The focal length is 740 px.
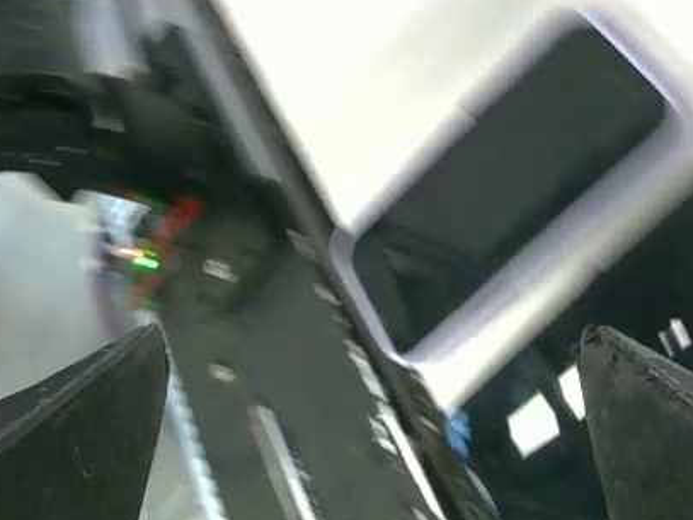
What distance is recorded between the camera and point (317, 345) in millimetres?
351

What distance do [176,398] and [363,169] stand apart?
0.168 meters

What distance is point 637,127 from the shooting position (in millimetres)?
256

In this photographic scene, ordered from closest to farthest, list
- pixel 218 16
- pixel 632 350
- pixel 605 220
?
pixel 632 350, pixel 605 220, pixel 218 16

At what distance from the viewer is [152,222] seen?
0.445m

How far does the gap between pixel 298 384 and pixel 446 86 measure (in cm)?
15.5

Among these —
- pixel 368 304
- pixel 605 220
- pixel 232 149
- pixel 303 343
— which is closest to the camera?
pixel 605 220

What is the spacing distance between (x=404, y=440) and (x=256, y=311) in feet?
0.359

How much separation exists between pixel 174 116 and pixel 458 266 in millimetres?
191

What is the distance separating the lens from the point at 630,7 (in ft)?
0.906

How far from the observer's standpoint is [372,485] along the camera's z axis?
0.319 meters

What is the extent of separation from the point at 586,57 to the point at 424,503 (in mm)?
188

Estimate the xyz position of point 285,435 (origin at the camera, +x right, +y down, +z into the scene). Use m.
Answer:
(-0.029, 0.084, 0.355)

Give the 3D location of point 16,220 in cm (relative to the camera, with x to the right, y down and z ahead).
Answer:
(-25.2, -3.0, 57.3)

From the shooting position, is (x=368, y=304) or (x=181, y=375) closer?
(x=368, y=304)

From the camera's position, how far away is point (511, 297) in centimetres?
28.5

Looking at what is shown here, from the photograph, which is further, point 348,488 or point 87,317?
point 87,317

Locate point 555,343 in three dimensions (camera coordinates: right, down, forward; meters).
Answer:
(0.077, 0.031, 0.268)

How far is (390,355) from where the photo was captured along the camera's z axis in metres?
0.310

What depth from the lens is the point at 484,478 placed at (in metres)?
0.277

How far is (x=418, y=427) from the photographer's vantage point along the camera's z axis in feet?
1.017

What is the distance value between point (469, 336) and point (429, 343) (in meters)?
0.016

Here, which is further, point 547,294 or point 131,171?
point 131,171
